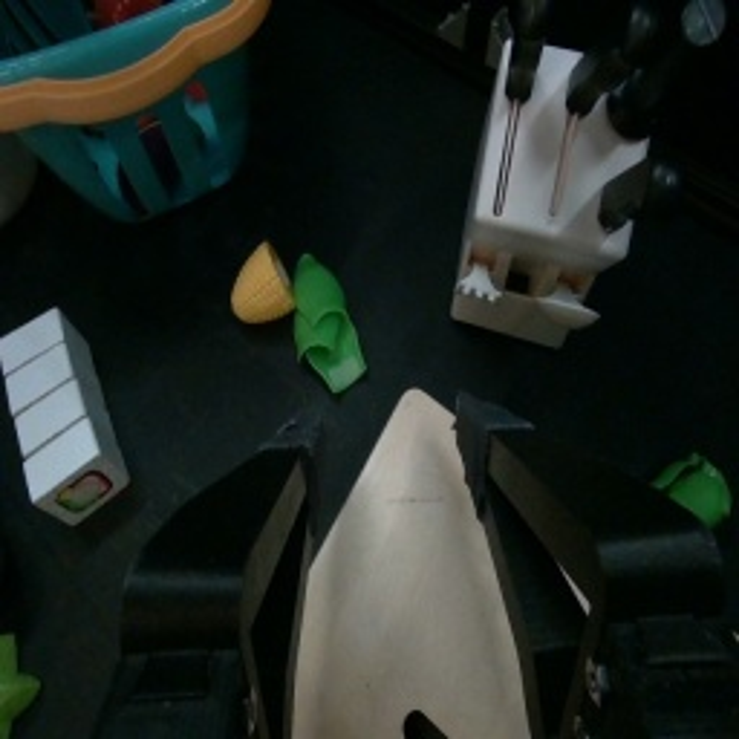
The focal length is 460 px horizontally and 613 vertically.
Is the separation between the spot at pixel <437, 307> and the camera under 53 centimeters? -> Yes.
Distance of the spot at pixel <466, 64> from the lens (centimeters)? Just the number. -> 38.6
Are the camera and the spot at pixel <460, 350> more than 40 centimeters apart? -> No.
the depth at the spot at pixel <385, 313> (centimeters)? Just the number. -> 30.5
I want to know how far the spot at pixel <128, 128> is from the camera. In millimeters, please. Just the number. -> 269
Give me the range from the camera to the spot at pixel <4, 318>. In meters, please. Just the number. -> 0.311
